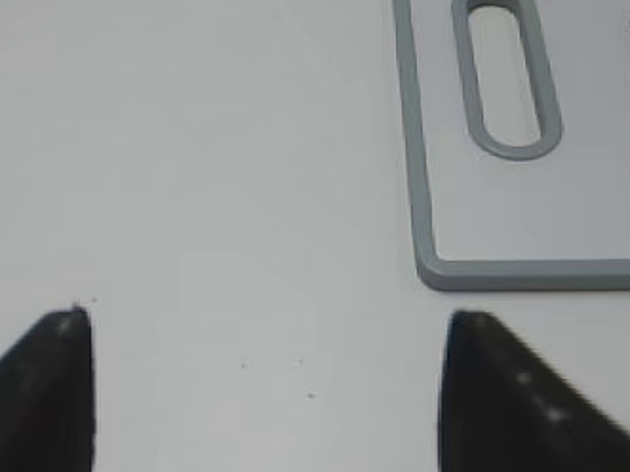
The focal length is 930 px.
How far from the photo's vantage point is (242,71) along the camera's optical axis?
45.7 cm

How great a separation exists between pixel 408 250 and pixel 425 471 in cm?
9.1

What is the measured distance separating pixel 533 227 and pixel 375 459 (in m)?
0.116

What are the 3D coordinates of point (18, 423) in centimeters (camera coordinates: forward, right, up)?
(9.0, -2.8, -1.8)

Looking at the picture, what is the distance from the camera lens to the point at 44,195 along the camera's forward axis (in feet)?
1.388

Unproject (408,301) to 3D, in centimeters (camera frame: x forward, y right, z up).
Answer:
(38.5, 3.7, -2.6)

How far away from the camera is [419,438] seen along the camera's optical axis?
1.167 ft

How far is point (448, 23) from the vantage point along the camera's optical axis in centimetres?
46.0

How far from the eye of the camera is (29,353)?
0.103 meters

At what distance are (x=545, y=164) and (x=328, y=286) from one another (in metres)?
0.109

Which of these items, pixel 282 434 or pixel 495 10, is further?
pixel 495 10

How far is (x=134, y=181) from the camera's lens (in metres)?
0.424

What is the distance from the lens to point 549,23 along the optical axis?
0.456 m

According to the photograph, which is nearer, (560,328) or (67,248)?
(560,328)

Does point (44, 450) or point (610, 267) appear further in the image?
point (610, 267)

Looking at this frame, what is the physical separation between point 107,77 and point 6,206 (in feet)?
0.281

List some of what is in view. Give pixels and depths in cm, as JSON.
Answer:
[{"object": "board", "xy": [623, 181], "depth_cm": 40.5}]

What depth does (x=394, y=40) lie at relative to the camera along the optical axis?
46.1 centimetres
